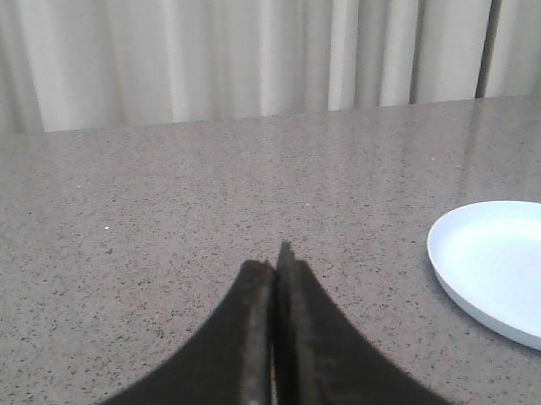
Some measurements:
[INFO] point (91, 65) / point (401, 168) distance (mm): 445
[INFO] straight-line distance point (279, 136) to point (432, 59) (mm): 294
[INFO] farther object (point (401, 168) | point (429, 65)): point (429, 65)
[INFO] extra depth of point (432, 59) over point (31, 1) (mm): 143
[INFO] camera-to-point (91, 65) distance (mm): 687
